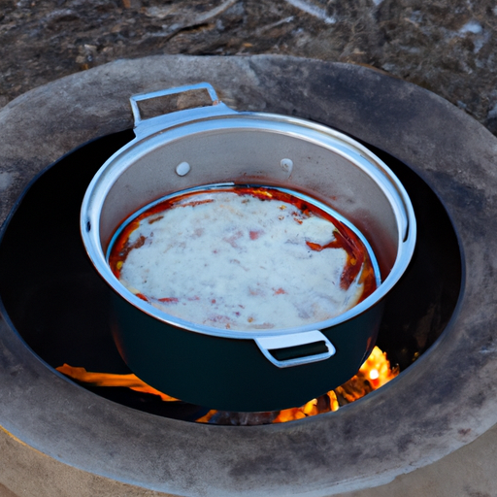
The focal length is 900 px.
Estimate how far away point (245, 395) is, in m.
0.664
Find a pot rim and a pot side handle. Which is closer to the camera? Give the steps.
Pot rim: pixel (226, 124), depth: about 78.7 cm
Pot side handle: pixel (295, 348), depth: about 60.8 cm
Depths: 60.8 < 78.7
Closer: pot side handle
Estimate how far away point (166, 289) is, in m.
0.735
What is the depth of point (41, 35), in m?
0.981
